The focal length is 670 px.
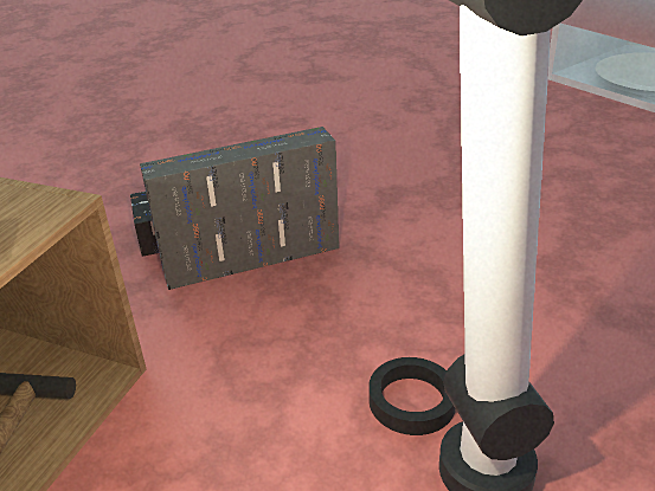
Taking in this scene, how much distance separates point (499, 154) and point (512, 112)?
3.2 centimetres

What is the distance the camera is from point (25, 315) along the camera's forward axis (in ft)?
2.959

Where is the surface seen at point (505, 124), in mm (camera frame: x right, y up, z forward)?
(120, 82, 471)

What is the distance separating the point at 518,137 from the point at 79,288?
1.881 ft

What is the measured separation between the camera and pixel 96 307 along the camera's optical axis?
0.830 m

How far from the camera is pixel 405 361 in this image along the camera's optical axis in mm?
850

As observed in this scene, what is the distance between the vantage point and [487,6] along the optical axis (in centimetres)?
40.3

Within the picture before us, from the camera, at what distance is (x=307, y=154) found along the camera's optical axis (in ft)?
3.236

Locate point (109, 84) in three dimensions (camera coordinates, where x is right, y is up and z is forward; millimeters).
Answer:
(-586, 433, 1777)

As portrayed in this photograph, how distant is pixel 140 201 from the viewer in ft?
3.682

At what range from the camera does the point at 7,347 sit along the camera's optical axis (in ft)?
2.990

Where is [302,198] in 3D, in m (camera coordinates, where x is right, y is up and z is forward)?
(-0.039, 0.072, 1.024)

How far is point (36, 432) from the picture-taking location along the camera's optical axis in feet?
2.577

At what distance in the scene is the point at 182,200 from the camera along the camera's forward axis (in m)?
0.953
